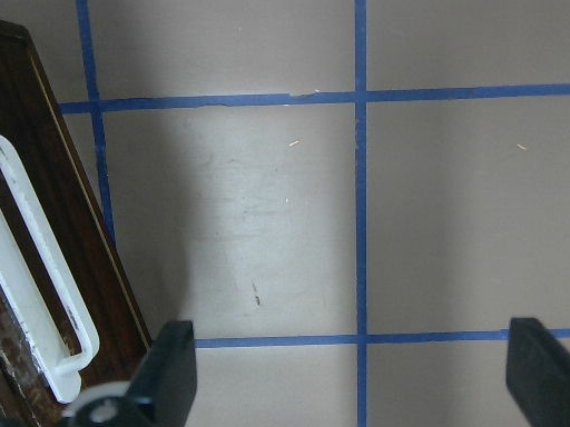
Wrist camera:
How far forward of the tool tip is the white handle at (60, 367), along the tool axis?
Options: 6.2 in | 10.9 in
6.2 in

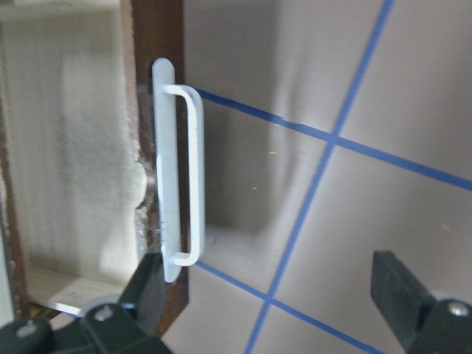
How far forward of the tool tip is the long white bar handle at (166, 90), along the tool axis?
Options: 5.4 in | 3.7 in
5.4 in

